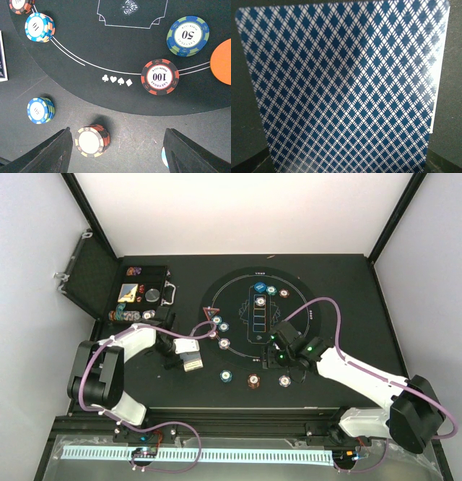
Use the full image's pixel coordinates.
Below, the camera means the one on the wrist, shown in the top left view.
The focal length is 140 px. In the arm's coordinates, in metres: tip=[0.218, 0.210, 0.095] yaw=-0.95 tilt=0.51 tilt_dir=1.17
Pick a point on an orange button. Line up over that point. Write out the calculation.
Orange button: at (222, 66)
Where the gripper would land: (137, 111)
Gap right in the image ~ 0.089 m
Gap up in the image ~ 0.053 m
Image right, in the arm's axes = (cos(yaw), sin(yaw)) = (cos(-0.95), sin(-0.95)) = (0.582, -0.813)
Image up, in the arm's axes = (-sin(yaw), cos(yaw)) = (0.813, 0.582)
Move = gap right * image right + gap up * image up = 0.089 * (0.582, -0.813) + 0.053 * (0.813, 0.582) = (0.095, -0.042) m
New position = tip + move = (0.218, 0.210) + (0.095, -0.042) = (0.313, 0.168) m
Length of the move = sqrt(0.095**2 + (-0.042)**2) = 0.104 m
Lined up to begin with (within 0.02 m)? 0.104 >= 0.02, so no
